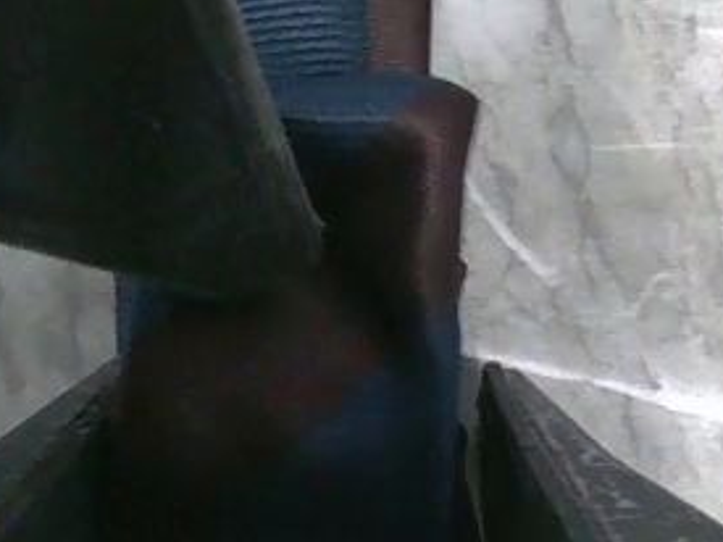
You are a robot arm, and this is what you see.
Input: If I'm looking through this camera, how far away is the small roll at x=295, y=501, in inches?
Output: 4.8 inches
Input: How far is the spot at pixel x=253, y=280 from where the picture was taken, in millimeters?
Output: 117 millimeters
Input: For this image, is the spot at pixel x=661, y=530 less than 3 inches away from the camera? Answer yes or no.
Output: no
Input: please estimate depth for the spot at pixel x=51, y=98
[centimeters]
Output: 9.6 centimeters
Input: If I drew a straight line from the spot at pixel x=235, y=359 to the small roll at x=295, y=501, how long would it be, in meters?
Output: 0.017 meters
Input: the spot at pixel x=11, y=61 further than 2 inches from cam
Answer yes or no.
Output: yes
